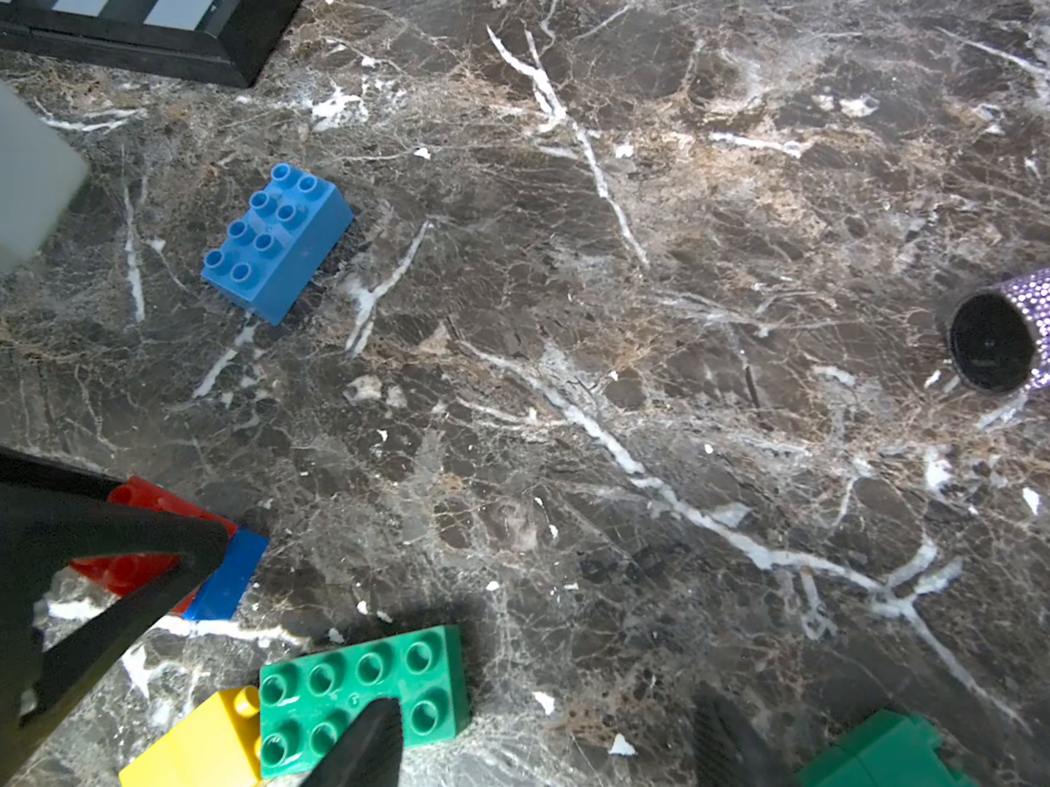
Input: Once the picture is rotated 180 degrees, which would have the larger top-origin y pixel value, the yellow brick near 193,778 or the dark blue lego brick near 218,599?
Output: The dark blue lego brick
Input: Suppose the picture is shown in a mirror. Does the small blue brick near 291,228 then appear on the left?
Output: No
